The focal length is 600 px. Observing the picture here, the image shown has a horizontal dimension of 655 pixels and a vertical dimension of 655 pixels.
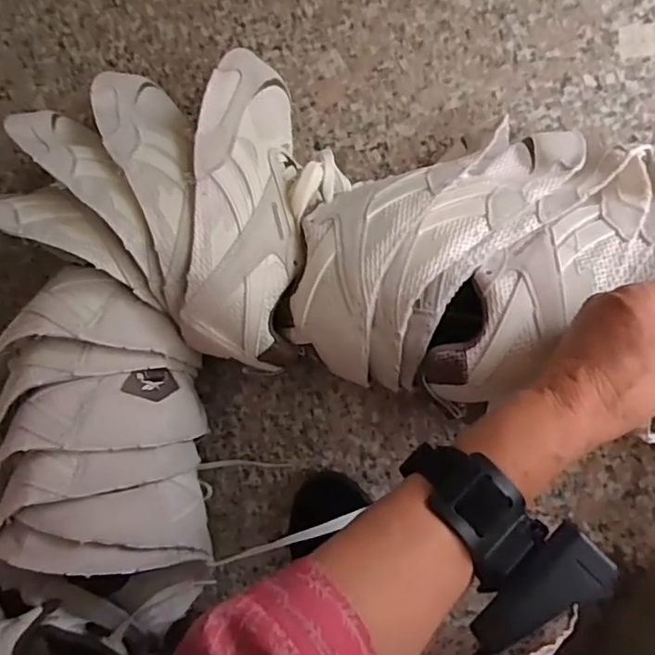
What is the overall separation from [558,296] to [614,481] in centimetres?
20.8

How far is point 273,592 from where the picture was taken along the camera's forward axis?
257mm

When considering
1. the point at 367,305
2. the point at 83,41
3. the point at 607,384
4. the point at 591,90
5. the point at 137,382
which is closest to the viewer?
the point at 607,384

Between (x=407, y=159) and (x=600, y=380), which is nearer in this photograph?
(x=600, y=380)

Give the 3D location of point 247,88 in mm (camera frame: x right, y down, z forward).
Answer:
(-60, -178, 444)

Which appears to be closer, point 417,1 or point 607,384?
point 607,384

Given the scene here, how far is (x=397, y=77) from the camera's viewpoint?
516 millimetres

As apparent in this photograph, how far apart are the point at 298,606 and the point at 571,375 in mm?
173

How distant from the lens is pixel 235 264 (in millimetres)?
402

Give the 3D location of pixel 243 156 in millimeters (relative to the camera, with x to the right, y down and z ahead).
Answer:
(-60, -122, 427)

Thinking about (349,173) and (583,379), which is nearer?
(583,379)

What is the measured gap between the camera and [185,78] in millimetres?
546

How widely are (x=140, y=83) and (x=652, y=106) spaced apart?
16.31 inches

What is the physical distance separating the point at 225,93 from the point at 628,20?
0.33 m

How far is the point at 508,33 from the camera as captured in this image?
50.1 cm

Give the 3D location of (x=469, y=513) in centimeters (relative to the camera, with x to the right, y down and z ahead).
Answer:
(6.5, 8.4, 27.1)

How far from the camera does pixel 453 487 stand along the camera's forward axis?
27.6 centimetres

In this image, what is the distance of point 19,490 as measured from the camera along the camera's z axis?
0.42 metres

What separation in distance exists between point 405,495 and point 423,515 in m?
0.01

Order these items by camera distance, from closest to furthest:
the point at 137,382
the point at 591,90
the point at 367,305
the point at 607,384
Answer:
the point at 607,384
the point at 367,305
the point at 137,382
the point at 591,90

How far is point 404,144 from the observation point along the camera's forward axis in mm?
516

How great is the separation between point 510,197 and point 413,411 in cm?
20.4

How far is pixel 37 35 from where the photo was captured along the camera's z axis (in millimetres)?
567
